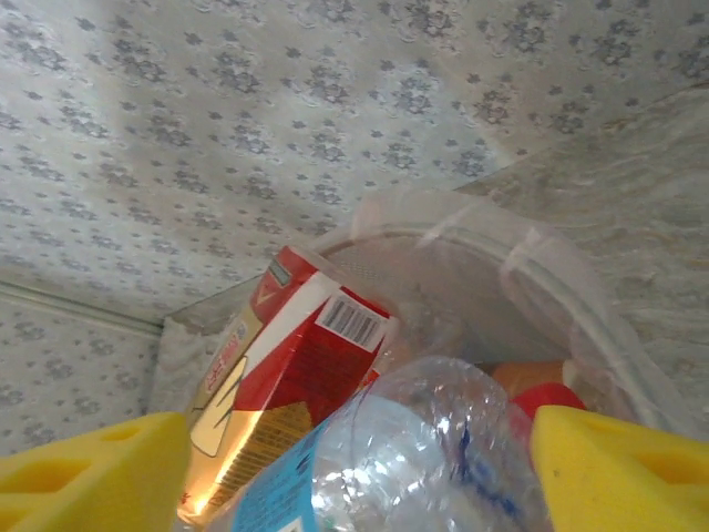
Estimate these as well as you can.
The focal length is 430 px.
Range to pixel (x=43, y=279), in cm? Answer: Depth: 78.2 centimetres.
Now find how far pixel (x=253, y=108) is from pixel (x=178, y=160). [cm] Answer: Straight line: 12.8 centimetres.
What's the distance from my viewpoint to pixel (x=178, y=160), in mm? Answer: Pixel (x=178, y=160) sits about 510 millimetres away.
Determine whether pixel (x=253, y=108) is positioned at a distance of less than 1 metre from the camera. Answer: yes
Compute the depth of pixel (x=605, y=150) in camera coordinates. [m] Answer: I'd say 0.457 metres.
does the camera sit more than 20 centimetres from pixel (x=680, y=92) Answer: yes
